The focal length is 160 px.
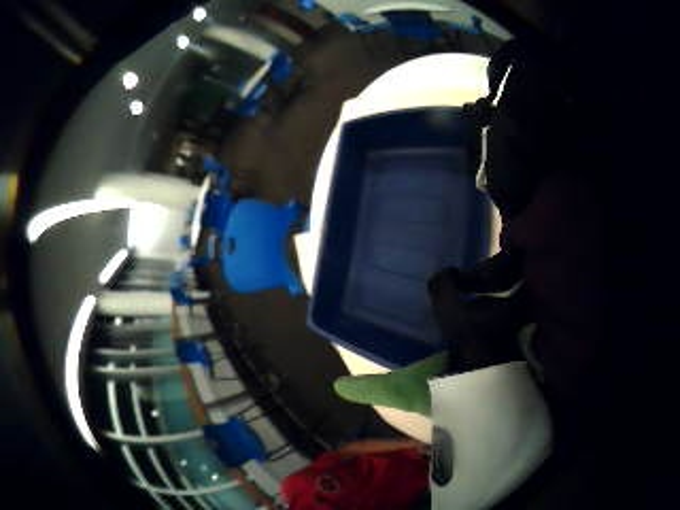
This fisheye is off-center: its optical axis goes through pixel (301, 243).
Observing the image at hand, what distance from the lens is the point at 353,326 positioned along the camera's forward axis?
29.4 cm

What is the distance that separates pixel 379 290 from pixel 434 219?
17.2 centimetres

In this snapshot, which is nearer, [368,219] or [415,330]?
[415,330]

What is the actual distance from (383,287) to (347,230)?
0.463 feet

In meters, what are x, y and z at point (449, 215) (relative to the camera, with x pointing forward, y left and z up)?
(0.224, -0.256, 0.050)

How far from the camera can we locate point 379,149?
32.7 centimetres

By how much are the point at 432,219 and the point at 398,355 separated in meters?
0.236

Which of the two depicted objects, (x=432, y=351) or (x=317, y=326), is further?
(x=317, y=326)

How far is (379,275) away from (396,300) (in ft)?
0.202

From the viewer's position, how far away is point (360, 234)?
1.168 feet

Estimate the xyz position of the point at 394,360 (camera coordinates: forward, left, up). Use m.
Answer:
(0.183, -0.130, -0.165)

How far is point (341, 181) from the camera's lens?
326mm

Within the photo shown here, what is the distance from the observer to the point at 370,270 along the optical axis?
0.330 meters

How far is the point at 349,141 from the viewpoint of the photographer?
31.9 cm

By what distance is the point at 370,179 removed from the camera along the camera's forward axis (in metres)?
0.346

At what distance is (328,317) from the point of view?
0.327 metres

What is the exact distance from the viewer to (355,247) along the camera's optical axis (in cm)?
36.0

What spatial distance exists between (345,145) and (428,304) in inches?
13.90

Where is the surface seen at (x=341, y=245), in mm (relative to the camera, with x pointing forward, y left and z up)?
(341, -82, -2)

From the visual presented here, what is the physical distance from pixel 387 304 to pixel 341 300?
4.02 inches
